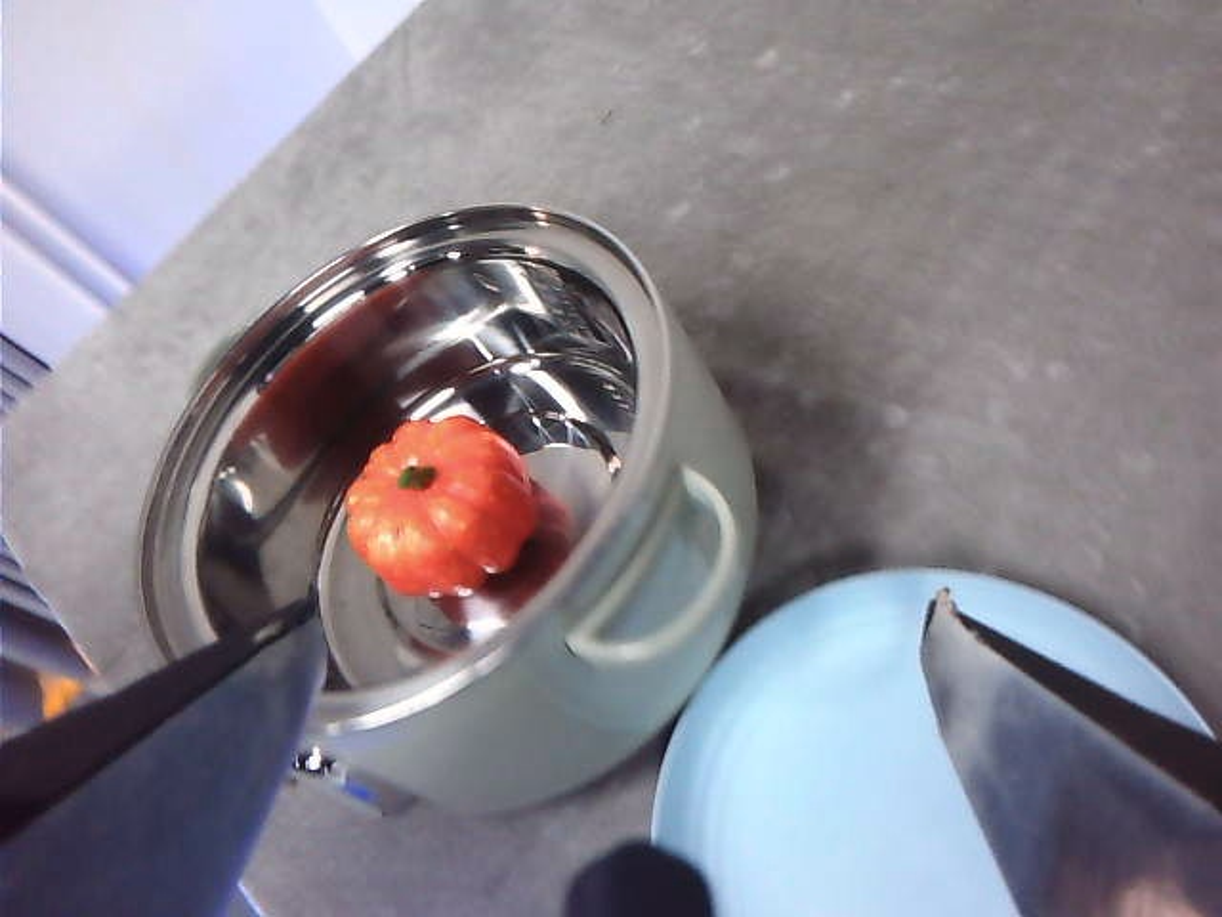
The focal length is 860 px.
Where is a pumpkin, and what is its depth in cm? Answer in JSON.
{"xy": [440, 507], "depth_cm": 35.1}
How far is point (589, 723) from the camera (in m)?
0.320
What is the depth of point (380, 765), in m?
0.300
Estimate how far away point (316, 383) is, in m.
0.404
